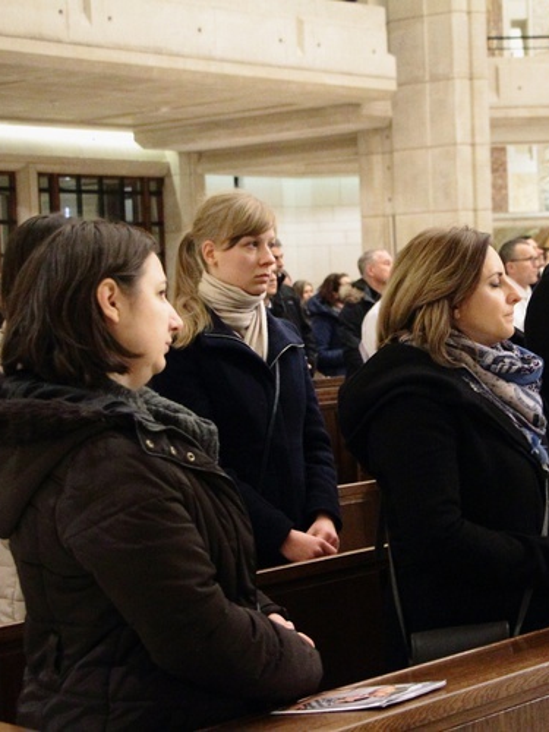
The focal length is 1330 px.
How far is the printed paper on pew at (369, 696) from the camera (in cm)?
212.1
